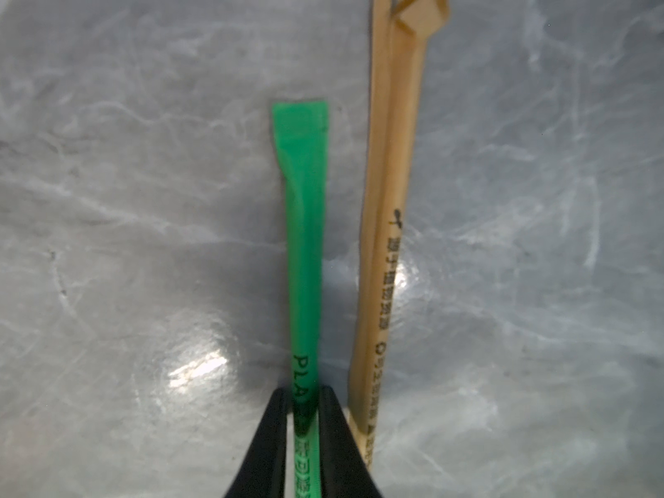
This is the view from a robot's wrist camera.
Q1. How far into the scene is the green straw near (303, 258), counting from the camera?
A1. 8.1 cm, roughly.

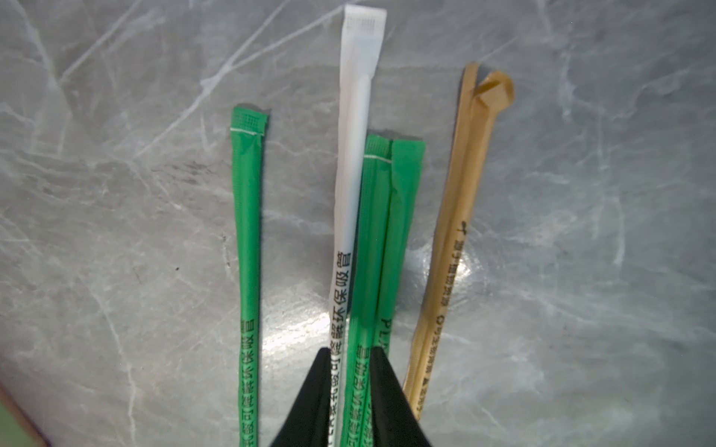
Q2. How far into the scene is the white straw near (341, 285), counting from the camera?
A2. 10.5 cm, roughly.

